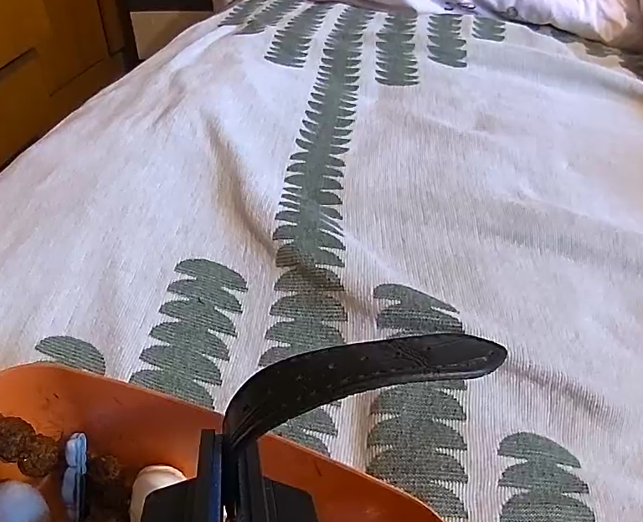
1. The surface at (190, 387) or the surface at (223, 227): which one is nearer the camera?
the surface at (190, 387)
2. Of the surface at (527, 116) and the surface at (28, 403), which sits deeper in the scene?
the surface at (527, 116)
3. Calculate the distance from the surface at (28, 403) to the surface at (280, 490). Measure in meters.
0.153 m
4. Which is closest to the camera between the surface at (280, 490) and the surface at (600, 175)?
the surface at (280, 490)
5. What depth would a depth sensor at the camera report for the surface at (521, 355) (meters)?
0.254 m
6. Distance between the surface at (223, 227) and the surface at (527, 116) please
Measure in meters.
0.331 m
